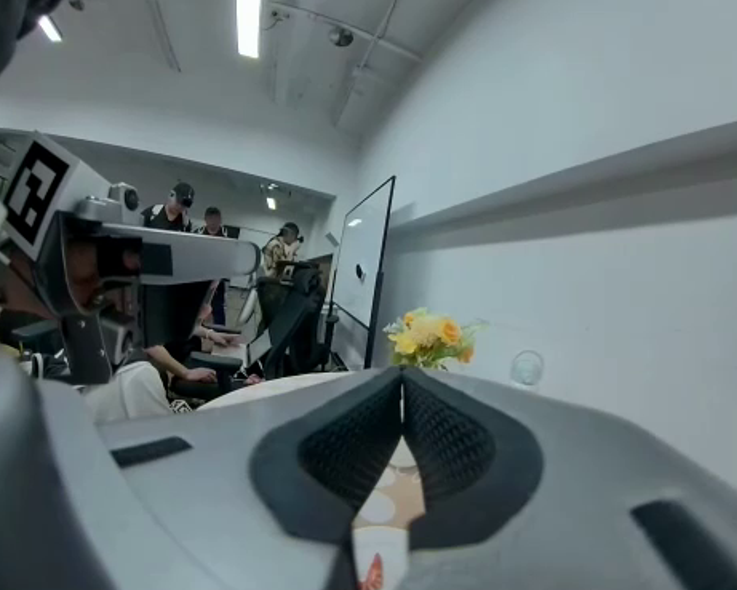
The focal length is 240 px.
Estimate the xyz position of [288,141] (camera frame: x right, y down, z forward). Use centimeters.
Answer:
(-111.9, -196.6, 273.3)

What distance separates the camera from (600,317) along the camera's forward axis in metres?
0.510

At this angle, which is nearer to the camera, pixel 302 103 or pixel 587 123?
pixel 587 123

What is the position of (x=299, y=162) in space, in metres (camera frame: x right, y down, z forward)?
(-0.949, -1.695, 2.824)

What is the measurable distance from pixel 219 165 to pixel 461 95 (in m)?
2.886

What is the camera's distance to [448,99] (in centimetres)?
104.6

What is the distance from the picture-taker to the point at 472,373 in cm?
101.0

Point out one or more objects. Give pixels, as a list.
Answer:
- shrimp (371, 573)

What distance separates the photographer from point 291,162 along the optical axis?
2789 millimetres

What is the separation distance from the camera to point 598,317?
1.691 ft

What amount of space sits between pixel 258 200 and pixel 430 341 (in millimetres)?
6683

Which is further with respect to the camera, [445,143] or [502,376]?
[445,143]

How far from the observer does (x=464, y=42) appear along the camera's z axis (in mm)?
883

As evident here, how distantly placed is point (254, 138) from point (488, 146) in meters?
3.027

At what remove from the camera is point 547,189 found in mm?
611

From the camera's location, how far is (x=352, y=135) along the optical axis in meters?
2.984

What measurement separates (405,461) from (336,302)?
1841mm

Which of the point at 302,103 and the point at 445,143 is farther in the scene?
the point at 302,103
